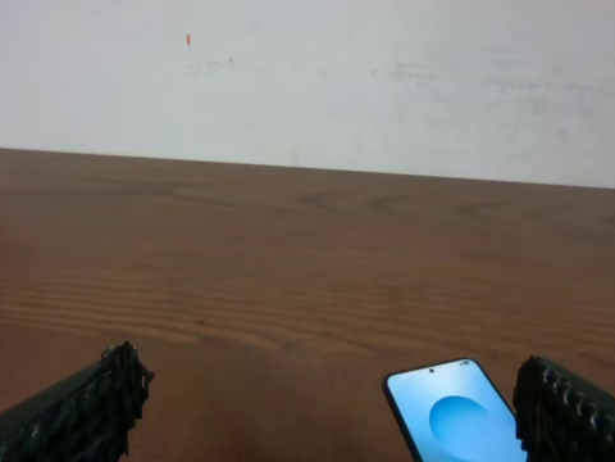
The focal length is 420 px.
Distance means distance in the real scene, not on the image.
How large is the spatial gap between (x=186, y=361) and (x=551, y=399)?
0.272 meters

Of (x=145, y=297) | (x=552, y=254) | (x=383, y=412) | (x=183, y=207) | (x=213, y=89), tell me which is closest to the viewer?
(x=383, y=412)

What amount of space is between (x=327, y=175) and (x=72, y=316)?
36.7 cm

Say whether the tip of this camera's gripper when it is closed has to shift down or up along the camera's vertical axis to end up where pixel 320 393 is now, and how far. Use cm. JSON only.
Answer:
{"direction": "down", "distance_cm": 7.8}

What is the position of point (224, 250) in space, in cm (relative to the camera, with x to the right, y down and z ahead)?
(-8.3, 2.0, 42.9)

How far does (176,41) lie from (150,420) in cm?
45.9

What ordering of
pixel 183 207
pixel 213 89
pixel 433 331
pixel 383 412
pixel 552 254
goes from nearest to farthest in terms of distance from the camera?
pixel 383 412
pixel 433 331
pixel 552 254
pixel 183 207
pixel 213 89

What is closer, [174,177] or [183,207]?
[183,207]

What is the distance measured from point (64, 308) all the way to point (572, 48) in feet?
2.092

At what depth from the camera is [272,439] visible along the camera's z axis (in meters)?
0.258

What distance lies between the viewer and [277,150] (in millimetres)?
608

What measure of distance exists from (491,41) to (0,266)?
1.961 ft

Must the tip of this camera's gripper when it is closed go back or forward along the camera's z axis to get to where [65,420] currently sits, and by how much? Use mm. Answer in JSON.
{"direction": "back", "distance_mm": 19}

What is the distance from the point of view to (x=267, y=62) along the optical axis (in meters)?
0.547

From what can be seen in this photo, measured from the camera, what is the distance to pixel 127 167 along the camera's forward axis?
599mm

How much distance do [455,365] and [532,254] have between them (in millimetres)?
213

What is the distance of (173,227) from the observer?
465 mm

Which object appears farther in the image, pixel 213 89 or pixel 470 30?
pixel 213 89

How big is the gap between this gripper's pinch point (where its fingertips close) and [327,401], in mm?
204

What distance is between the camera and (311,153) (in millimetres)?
607

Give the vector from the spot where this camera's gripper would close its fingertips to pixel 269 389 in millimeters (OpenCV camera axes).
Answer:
(-30, 76, 194)

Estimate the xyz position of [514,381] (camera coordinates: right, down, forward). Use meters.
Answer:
(0.153, 0.111, 0.297)

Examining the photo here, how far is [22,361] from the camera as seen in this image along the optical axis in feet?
0.999

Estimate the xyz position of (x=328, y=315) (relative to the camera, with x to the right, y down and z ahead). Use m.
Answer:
(0.018, 0.071, 0.353)

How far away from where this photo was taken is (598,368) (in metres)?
0.308

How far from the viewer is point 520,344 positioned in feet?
1.078

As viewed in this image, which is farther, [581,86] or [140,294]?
[581,86]
